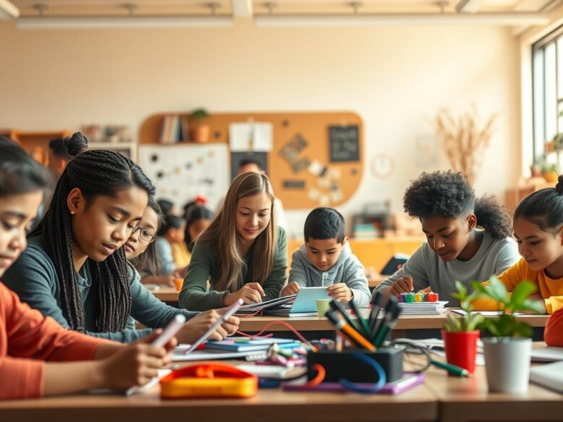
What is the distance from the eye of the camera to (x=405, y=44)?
7.76 m

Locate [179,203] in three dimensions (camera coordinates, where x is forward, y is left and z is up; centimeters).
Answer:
(775, 98, 8)

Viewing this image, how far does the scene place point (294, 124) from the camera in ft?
25.3

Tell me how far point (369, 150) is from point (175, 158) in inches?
73.5

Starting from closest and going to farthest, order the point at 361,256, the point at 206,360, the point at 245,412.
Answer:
the point at 245,412, the point at 206,360, the point at 361,256

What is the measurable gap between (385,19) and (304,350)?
520cm

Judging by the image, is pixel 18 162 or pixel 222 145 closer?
pixel 18 162

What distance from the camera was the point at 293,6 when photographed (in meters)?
7.60

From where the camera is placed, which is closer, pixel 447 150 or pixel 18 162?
pixel 18 162

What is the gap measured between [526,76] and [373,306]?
6692mm

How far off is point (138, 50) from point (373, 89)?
230cm

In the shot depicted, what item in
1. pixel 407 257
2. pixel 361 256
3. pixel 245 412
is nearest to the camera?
pixel 245 412

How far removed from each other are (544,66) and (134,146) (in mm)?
3922

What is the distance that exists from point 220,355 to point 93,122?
20.8 ft

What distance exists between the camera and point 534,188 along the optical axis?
22.1ft

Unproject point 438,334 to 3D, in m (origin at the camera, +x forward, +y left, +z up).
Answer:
(2.55, -0.50, -0.39)

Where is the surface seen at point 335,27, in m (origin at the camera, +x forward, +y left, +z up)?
(7.76, -0.53, 1.78)

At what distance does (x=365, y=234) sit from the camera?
746 cm

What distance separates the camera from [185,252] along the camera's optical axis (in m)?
5.86

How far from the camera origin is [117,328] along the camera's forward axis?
87.4 inches

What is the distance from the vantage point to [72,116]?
304 inches

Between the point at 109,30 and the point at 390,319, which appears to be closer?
the point at 390,319

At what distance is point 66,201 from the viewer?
2031mm
